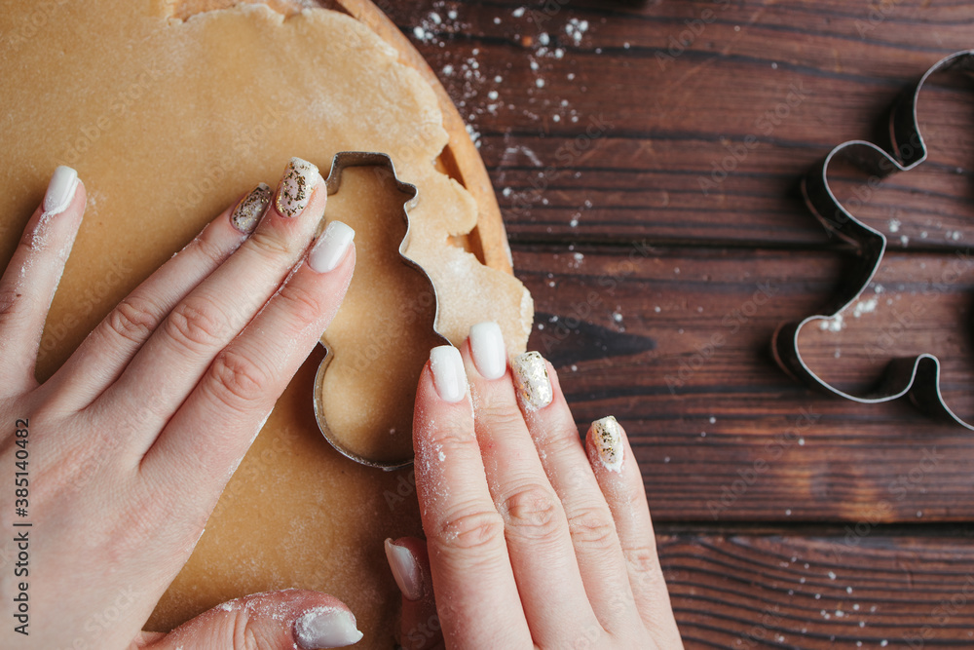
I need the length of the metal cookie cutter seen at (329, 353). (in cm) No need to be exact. 9 centimeters, roughly.
